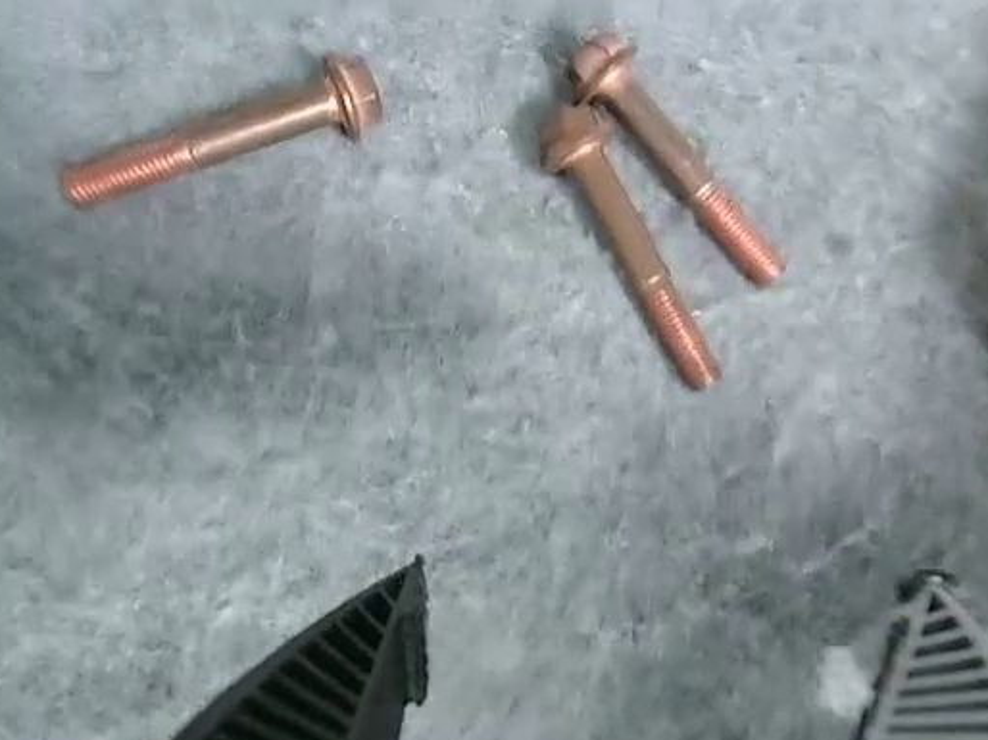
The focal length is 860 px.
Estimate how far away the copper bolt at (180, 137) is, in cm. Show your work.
Actual span ≈ 7.5 cm
Opposite edges: (65, 167), (376, 88)
Span in the image = √((376 - 65)² + (167 - 88)²) = 321 px
Distance from the camera = focal length × actual span / span in the image = 860 × 7.5 / 321 = 20.1 cm
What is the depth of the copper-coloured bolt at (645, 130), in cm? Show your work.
Actual span ≈ 6.9 cm
Opposite edges: (584, 43), (744, 271)
Span in the image = √((744 - 584)² + (271 - 43)²) = 279 px
Distance from the camera = focal length × actual span / span in the image = 860 × 6.9 / 279 = 21.3 cm
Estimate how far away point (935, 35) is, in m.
0.249
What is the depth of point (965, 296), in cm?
23.7
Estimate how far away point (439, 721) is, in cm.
20.0
